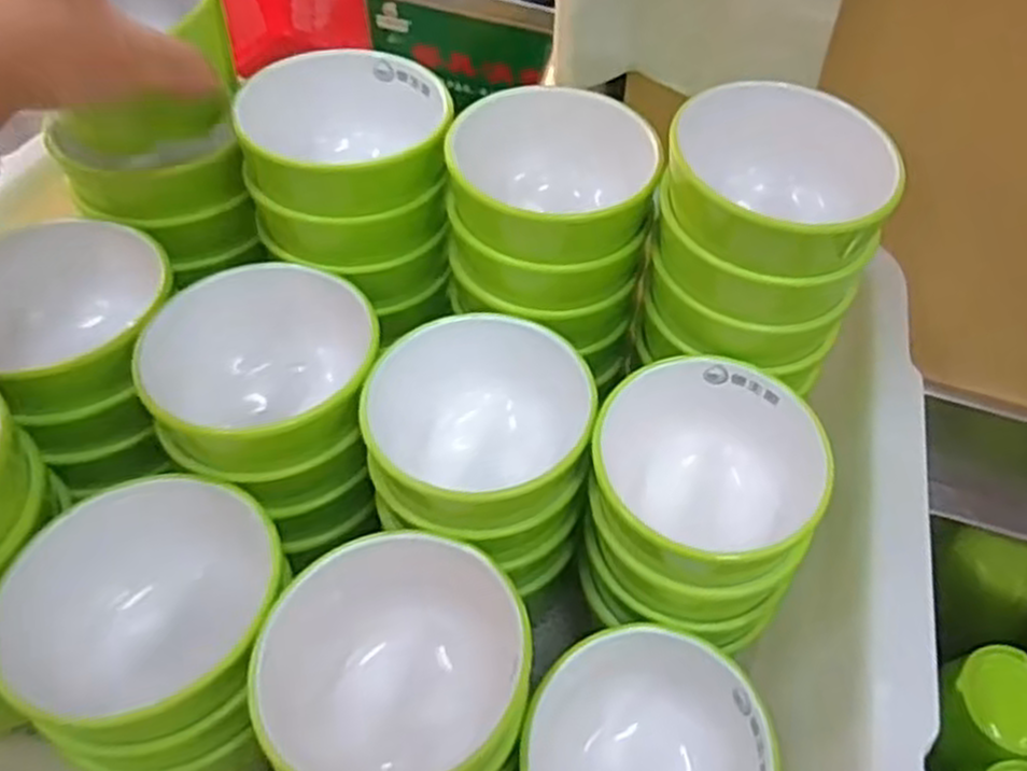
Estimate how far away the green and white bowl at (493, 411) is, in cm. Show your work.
Edges: (360, 417), (595, 417)
Real size ~ 11.7 cm
Size in the image = 595 - 360 = 235 px
Focal length ~ 860 px
Distance = focal length * real size / size in the image = 860 * 11.7 / 235 = 42.8 cm
